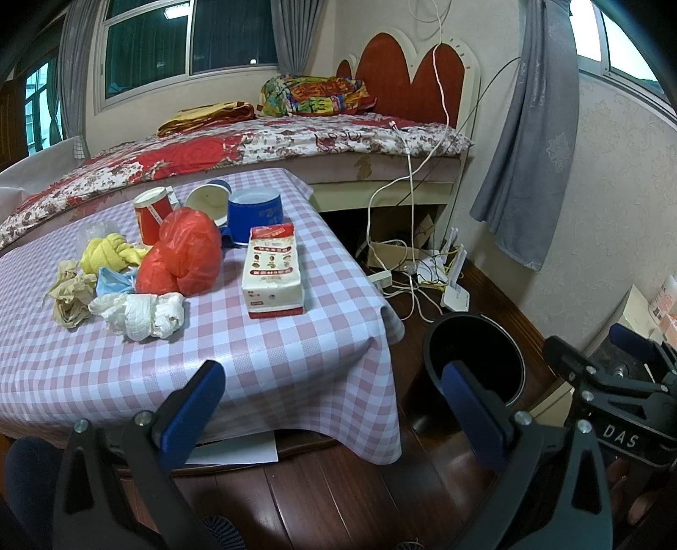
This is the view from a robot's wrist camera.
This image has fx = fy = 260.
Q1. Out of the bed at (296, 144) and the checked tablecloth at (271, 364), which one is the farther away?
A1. The bed.

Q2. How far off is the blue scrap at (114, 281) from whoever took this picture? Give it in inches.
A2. 8.3 in.

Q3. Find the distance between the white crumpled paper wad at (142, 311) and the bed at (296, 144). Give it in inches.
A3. 23.3 in.

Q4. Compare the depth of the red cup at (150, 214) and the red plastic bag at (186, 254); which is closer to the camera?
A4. The red plastic bag.

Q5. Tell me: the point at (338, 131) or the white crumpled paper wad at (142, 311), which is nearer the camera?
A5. The white crumpled paper wad at (142, 311).

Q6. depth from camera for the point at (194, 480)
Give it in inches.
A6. 15.9 in.

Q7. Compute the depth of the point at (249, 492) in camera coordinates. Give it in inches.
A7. 16.3 in.

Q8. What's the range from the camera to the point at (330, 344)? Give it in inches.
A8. 8.5 in.

